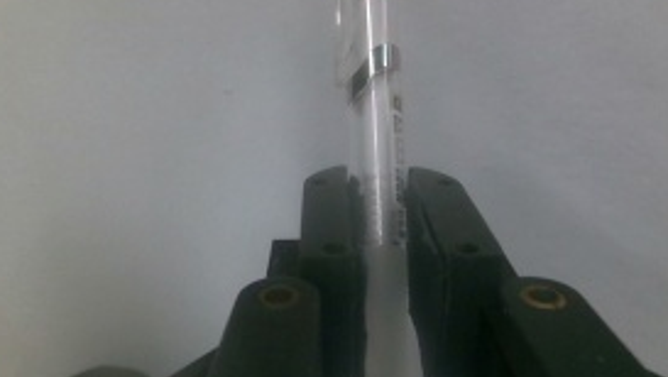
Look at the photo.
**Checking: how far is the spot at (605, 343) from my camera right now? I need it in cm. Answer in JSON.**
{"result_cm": 6.1}

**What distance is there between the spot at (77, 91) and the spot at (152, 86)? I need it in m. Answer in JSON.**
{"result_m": 0.026}

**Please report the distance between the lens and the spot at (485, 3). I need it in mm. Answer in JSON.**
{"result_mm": 170}

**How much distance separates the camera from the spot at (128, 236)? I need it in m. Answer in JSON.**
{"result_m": 0.156}

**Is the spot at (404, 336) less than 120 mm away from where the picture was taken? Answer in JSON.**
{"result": true}

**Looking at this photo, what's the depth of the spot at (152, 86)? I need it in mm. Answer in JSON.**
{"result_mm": 171}

